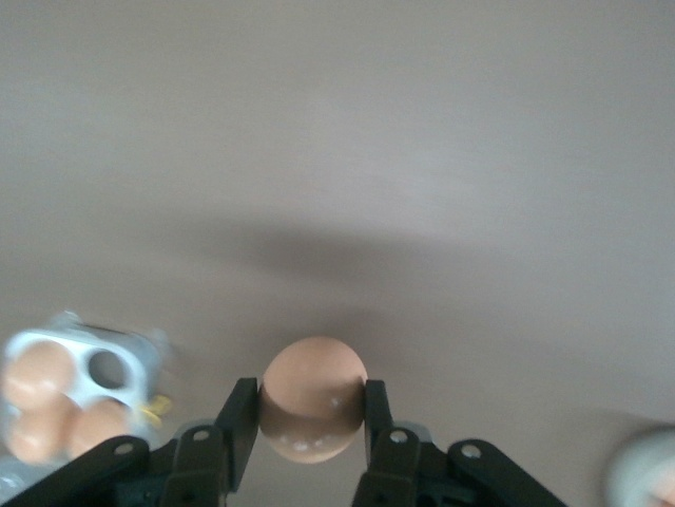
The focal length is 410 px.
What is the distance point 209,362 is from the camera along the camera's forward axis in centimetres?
33.2

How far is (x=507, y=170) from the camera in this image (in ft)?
0.975

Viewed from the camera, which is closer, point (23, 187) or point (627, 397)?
point (627, 397)

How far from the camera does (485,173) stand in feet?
0.980

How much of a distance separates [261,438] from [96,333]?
0.517 feet

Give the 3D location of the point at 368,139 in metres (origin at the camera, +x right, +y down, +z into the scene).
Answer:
(0.021, -0.086, 0.303)

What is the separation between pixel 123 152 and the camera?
321 millimetres

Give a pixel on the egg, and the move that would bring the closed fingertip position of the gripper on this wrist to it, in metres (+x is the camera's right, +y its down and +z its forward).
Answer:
(313, 398), offset (0.001, -0.008, -0.018)

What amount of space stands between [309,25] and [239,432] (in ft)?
0.925

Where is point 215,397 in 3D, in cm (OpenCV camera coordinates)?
(-10.2, 11.7, 33.4)

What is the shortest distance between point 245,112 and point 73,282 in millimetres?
200

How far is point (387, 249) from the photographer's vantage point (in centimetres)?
31.0

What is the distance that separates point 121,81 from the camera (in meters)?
0.315

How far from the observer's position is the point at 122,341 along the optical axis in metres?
0.316

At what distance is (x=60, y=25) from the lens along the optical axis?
31.5 centimetres

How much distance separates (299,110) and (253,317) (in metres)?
0.164

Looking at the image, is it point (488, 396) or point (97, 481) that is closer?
point (97, 481)

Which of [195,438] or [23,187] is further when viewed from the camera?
[23,187]
